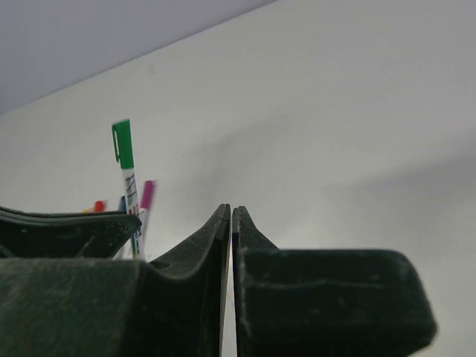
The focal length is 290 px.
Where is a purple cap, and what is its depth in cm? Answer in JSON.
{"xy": [149, 185], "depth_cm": 40.8}
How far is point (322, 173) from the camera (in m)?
0.327
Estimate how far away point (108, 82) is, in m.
0.600
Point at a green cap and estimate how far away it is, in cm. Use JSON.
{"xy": [121, 129], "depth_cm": 24.2}
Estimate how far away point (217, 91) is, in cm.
45.9
